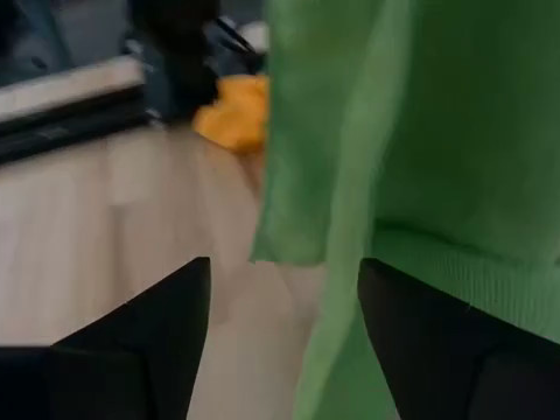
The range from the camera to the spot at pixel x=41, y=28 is 1810mm.
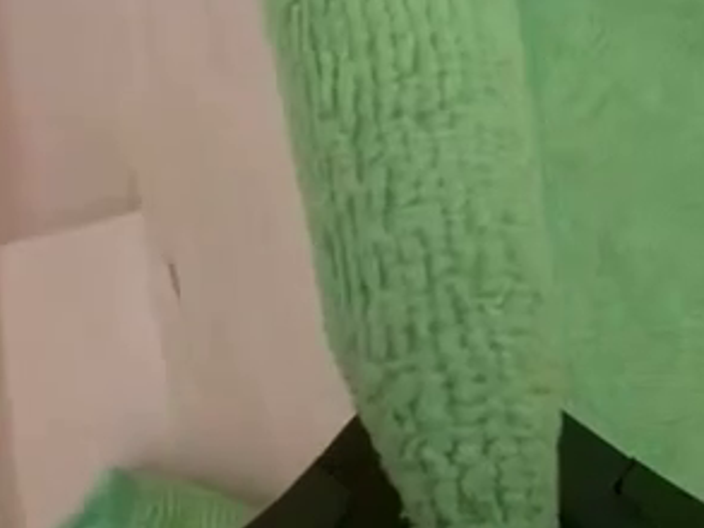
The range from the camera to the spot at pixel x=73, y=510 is 188mm.
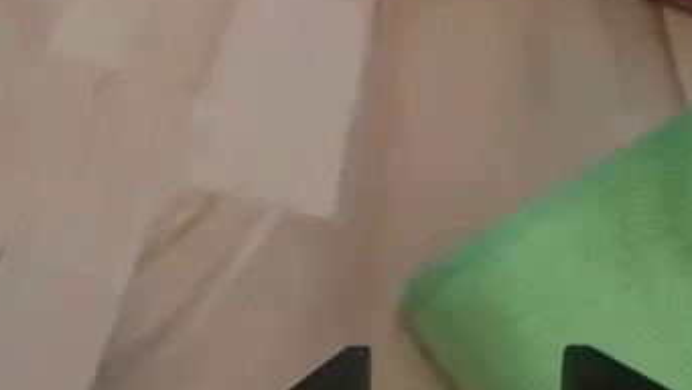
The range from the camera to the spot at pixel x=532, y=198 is 218mm.
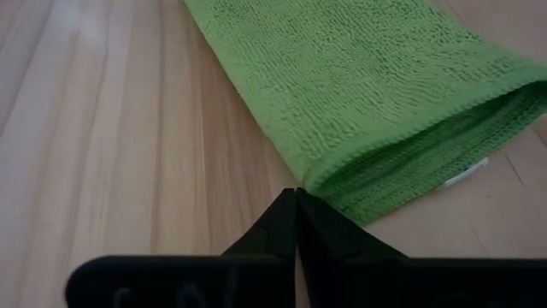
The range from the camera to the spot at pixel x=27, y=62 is 139mm.
